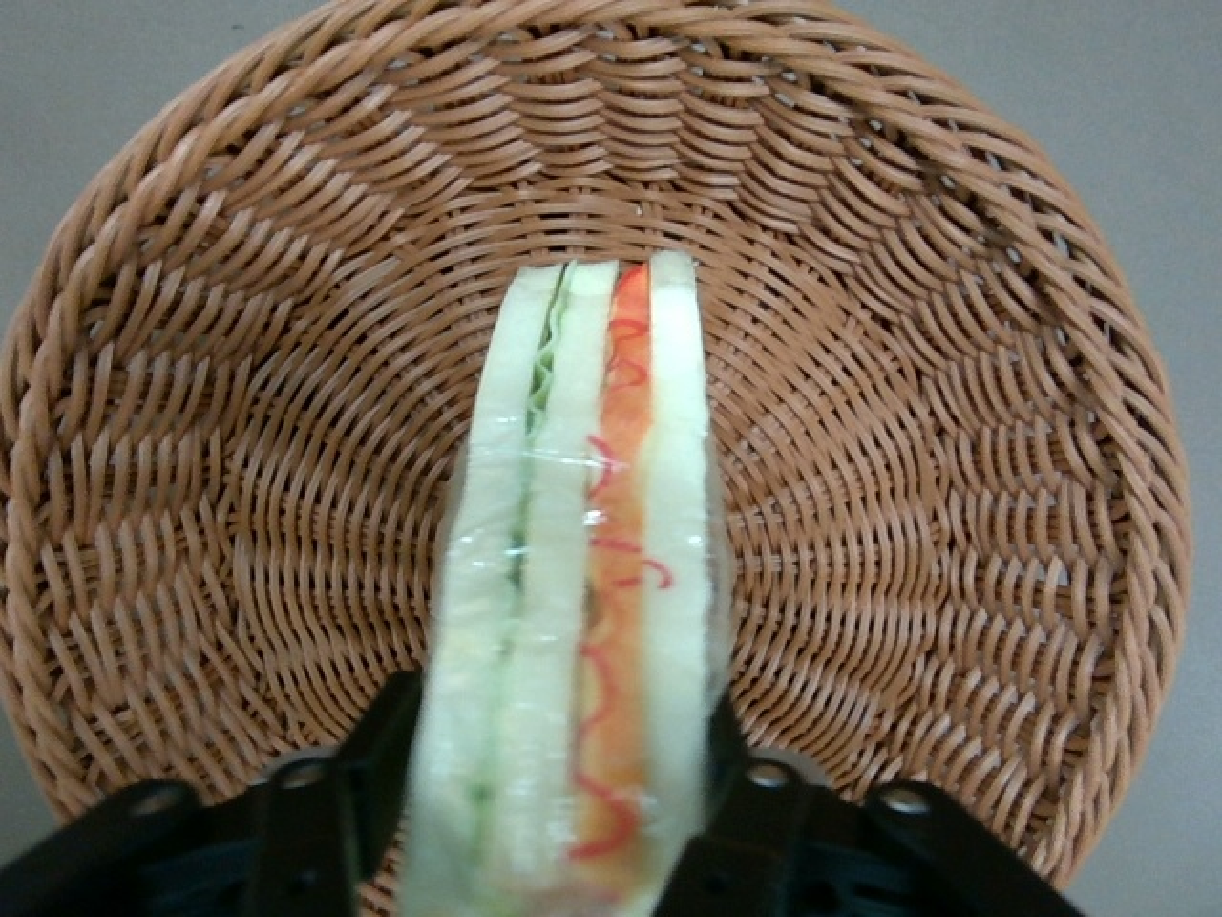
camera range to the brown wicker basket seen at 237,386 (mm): 209
